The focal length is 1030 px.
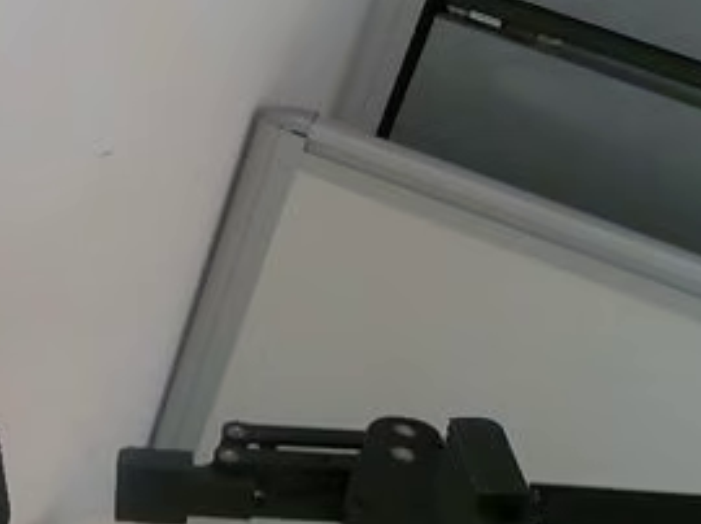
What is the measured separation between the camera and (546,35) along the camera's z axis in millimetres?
1063

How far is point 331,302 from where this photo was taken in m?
0.764

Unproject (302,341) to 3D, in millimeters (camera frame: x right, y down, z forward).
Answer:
(-37, 60, 770)

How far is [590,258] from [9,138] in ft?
1.580

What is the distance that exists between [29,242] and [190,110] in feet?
0.575

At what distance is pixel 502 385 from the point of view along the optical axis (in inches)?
30.26

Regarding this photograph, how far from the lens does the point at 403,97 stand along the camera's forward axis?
1086 millimetres

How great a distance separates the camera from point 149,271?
61.4 cm

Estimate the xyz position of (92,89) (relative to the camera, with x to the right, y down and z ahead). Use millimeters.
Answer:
(-105, -70, 412)

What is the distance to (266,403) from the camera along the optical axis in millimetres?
779

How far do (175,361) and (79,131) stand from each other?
38.6 cm

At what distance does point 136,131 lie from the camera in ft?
1.602

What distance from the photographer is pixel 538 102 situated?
3.533 feet

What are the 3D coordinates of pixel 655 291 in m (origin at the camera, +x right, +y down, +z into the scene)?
(0.208, 0.023, 0.747)

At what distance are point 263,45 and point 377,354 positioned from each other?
0.241 metres

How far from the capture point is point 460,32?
1072 millimetres
